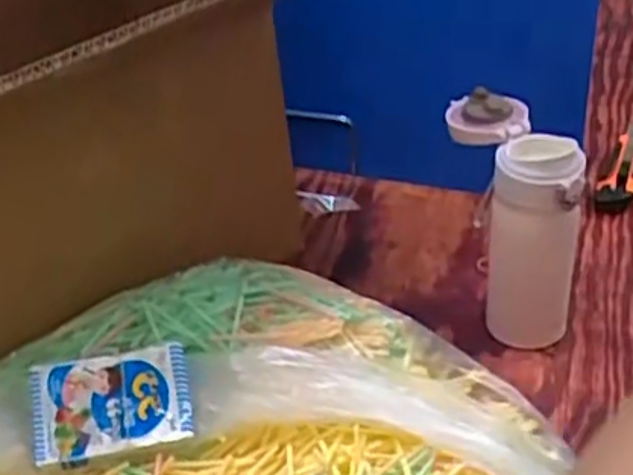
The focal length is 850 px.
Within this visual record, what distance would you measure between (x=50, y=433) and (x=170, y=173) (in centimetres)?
25.8

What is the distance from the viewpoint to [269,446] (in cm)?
57.5

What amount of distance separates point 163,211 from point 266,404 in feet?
0.93

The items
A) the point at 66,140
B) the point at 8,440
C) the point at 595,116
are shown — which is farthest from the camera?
the point at 595,116

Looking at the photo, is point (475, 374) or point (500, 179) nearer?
point (475, 374)

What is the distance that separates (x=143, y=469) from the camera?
575 mm

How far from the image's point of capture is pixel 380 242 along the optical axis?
88.9cm

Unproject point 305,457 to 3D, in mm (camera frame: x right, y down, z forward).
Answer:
(-7, 145, 557)

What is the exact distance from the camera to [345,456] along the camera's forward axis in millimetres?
544

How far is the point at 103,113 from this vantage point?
679 mm

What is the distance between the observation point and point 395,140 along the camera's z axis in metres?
0.99

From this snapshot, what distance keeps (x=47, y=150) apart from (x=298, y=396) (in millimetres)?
331

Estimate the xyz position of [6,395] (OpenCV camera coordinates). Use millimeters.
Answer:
(-217, 110, 587)

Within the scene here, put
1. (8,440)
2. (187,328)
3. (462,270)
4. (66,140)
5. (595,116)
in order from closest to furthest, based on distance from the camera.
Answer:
(8,440)
(187,328)
(66,140)
(462,270)
(595,116)

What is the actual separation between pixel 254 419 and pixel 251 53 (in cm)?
28.6

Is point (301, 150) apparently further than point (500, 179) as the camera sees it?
Yes

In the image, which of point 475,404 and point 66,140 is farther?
point 66,140

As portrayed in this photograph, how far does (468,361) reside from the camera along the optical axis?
595 mm

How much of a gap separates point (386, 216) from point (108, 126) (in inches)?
13.51

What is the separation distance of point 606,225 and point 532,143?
0.25 metres

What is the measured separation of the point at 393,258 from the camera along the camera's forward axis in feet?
2.82

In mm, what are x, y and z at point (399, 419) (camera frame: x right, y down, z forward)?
(54, 117, 544)

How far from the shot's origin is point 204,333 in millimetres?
635
